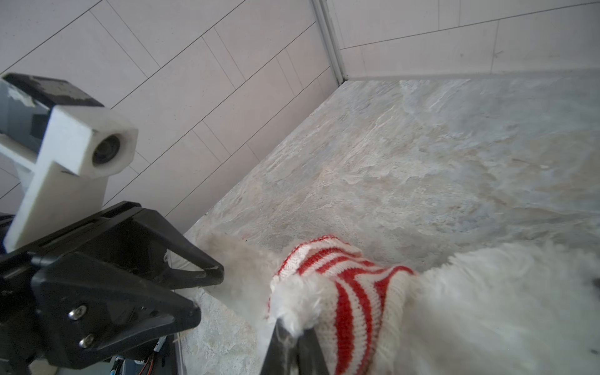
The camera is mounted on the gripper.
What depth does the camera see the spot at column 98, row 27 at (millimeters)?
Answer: 429
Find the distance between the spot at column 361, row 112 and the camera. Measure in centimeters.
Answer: 52.1
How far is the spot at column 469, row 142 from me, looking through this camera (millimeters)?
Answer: 326
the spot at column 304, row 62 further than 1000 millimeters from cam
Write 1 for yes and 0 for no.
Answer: 0
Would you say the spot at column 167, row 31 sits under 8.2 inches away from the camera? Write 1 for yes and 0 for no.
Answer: 0
